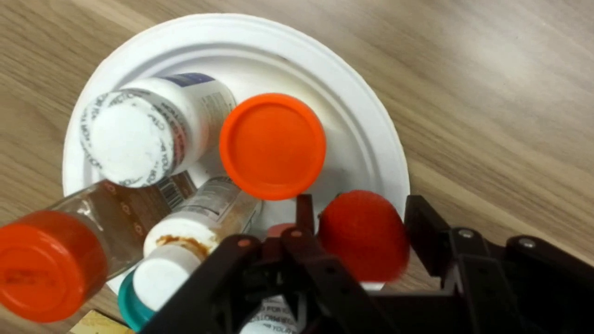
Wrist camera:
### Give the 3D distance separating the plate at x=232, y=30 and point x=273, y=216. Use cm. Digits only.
11.8

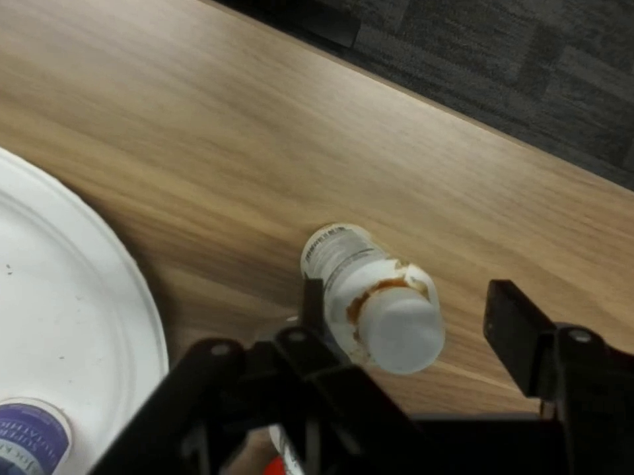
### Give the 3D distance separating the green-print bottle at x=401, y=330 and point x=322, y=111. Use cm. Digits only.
11.7

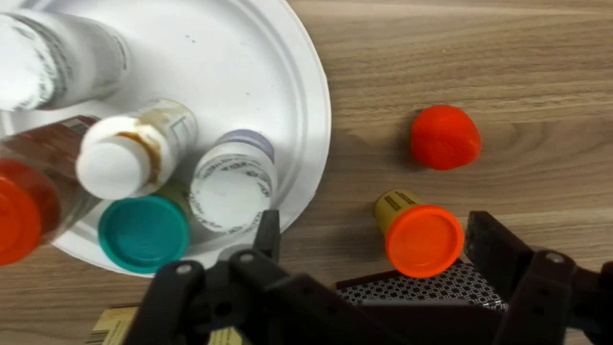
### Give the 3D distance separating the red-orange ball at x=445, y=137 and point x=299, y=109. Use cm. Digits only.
9.6

